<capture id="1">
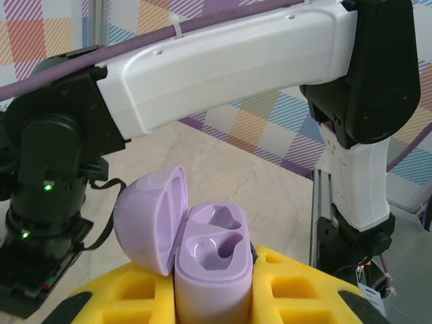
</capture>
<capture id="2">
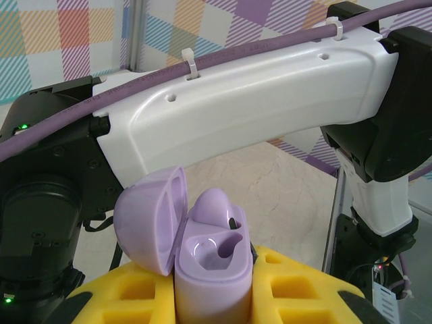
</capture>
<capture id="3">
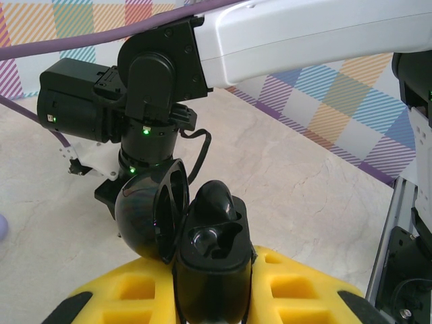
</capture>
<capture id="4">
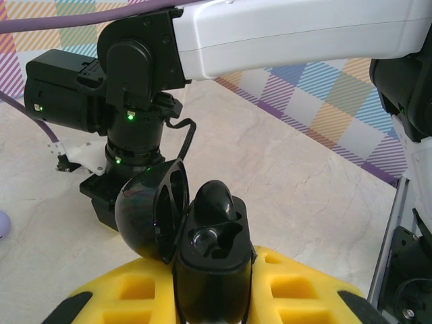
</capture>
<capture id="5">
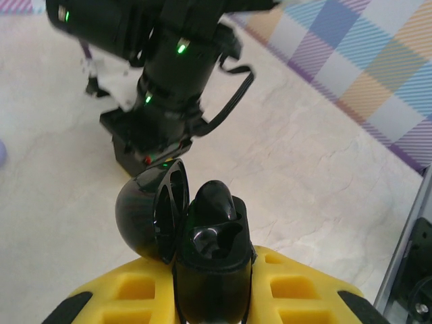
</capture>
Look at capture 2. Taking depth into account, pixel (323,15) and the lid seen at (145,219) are 71.0 cm apart.
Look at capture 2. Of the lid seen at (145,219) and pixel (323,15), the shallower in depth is the lid seen at (145,219).
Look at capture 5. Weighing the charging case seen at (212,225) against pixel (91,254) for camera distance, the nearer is the charging case seen at (212,225).
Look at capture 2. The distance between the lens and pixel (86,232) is 39.0 cm.
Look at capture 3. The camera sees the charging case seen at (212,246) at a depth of 7.5 cm.
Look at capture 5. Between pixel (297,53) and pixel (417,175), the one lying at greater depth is pixel (297,53).
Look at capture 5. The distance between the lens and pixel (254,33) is 79.5 cm.
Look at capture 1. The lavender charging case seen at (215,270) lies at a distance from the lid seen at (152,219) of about 1.9 cm.
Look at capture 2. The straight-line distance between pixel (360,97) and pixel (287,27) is 57.8 cm.
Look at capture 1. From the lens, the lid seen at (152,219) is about 6.2 cm away.
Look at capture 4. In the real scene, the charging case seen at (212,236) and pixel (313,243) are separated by 41.9 cm, point to point.
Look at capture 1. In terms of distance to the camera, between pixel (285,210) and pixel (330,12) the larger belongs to pixel (285,210).
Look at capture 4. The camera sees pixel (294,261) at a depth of 7.3 cm.
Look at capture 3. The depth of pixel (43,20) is 52.4 cm.
